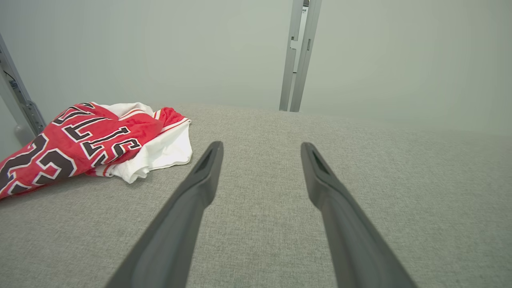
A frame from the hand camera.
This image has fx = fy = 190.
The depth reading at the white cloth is 30 centimetres.
